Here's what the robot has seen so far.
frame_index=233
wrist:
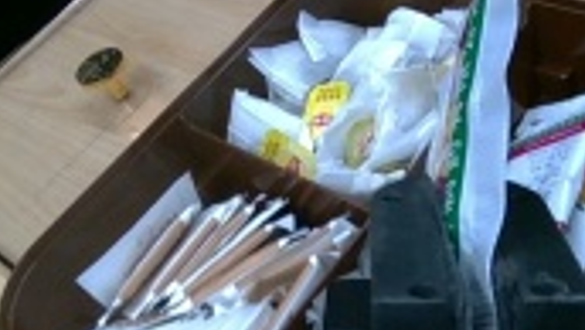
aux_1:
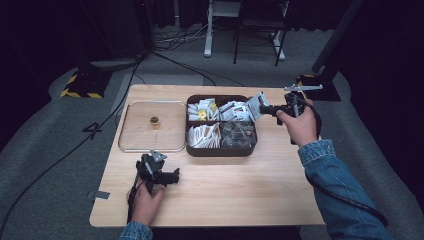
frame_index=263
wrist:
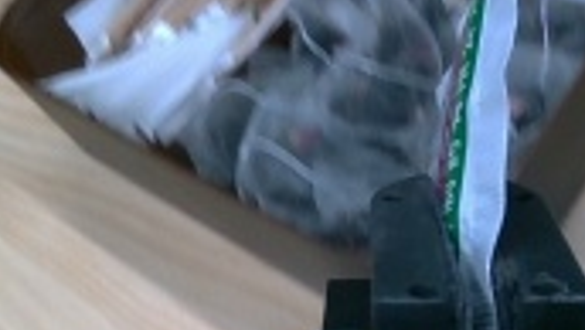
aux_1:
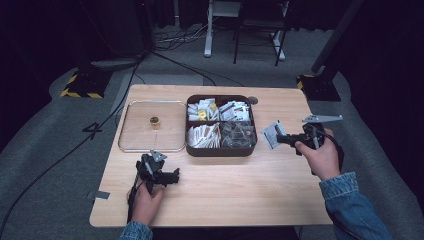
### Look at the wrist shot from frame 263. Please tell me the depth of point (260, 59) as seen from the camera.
Somewhere near 0.291 meters.

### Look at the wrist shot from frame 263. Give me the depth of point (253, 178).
Looks like 0.250 meters.

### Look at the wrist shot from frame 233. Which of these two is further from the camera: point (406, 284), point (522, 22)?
Point (522, 22).

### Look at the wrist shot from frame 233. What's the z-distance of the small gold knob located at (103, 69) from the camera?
0.467 meters or so.

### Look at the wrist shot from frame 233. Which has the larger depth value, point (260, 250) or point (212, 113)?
Point (212, 113), it's more distant.

